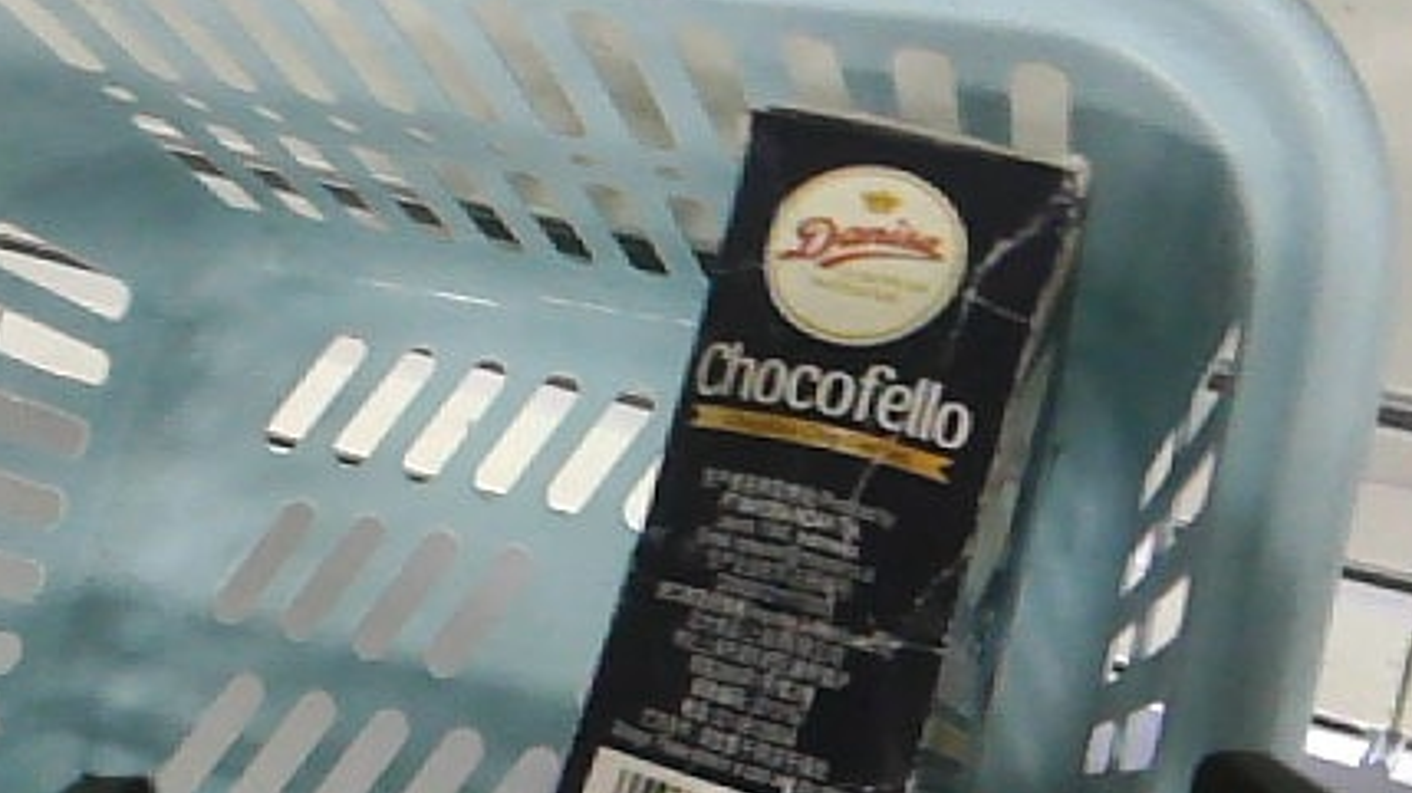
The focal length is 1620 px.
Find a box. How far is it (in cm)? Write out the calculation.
Position in the image: (814, 630)
Edge pixels: (621, 590), (940, 673)
Size in the image = sqrt((940 - 621)^2 + (673 - 590)^2) = 330 px
True size: about 3.8 cm
Depth = focal length * true size / size in the image = 1620 * 3.8 / 330 = 18.7 cm
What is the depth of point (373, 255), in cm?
37.5
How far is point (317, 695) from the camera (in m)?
0.37
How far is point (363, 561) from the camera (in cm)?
37.3
